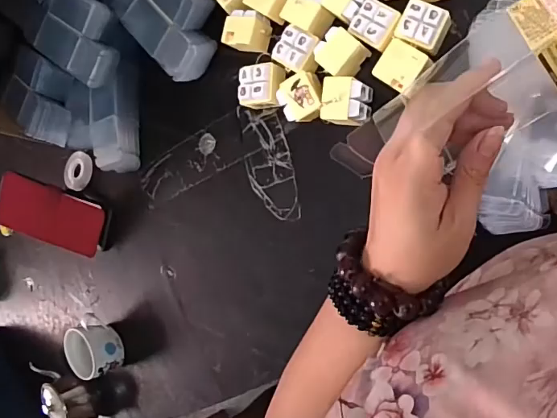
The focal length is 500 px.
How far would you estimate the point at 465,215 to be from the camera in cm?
26.1

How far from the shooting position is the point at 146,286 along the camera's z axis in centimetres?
69.2

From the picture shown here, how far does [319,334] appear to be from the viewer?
13.75 inches

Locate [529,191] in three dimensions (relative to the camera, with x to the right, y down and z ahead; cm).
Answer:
(22.1, -1.3, 39.7)

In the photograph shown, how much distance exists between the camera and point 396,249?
0.274m

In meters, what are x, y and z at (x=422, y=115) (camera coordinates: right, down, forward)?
(0.075, -0.049, 0.247)

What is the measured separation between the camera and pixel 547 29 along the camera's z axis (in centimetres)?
21.3

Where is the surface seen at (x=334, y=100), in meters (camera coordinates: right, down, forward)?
(0.055, -0.107, 0.483)

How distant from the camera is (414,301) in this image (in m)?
0.289

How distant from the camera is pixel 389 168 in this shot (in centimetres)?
27.0

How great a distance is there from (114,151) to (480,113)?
20.30 inches

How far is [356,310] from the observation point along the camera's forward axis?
308mm

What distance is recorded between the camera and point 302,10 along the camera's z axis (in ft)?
1.654

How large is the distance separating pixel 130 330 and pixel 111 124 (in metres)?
0.293
